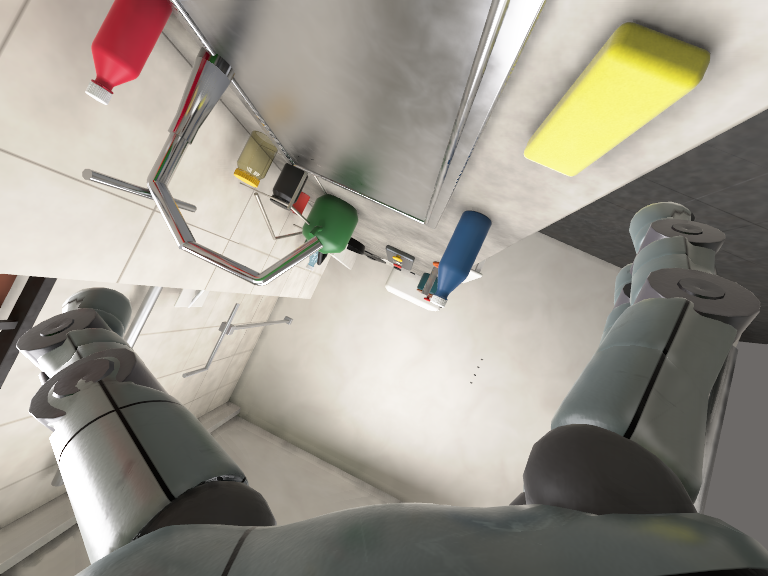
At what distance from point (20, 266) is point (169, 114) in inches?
14.65

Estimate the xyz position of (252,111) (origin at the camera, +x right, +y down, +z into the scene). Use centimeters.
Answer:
(-27.9, -37.4, 63.4)

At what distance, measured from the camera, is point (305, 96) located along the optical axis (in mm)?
497

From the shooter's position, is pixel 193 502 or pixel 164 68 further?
pixel 164 68

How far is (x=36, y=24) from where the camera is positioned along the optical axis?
390mm

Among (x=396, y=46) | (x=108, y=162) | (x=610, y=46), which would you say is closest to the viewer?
(x=610, y=46)

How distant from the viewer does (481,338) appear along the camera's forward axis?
8.830 ft

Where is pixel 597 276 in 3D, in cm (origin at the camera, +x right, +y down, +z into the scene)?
(191.3, -10.3, 267.9)

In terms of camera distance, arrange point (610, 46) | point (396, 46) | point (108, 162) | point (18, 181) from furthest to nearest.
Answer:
point (108, 162) → point (18, 181) → point (396, 46) → point (610, 46)

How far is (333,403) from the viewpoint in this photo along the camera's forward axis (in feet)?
8.91

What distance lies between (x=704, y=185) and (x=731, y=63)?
71.65 inches

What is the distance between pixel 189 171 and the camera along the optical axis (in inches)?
27.90

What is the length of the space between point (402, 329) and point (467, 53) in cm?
251.4

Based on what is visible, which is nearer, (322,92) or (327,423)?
(322,92)

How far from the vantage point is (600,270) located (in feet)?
8.79

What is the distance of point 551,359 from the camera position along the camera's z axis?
2653mm

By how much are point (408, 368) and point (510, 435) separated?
3.477ft

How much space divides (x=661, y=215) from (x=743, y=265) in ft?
9.25

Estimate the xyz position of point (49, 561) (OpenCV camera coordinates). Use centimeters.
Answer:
(-135.7, 110.9, 121.3)

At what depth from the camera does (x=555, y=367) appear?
104.22 inches

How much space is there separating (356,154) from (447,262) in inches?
11.75

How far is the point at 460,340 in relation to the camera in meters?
2.70

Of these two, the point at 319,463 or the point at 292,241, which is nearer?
the point at 292,241
